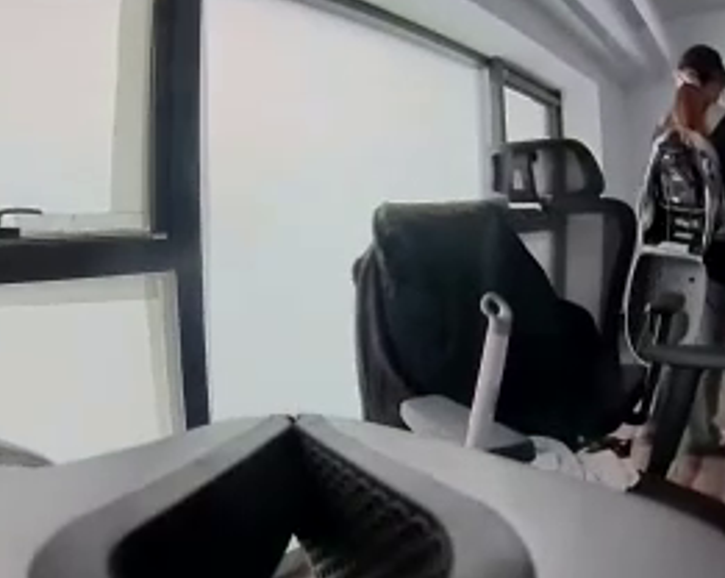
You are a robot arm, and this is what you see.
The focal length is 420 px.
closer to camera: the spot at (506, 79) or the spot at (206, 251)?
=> spot at (206, 251)
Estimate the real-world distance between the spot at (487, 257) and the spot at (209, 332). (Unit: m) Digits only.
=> 0.81
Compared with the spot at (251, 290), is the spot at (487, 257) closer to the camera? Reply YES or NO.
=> YES
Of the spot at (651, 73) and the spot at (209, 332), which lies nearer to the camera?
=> spot at (209, 332)
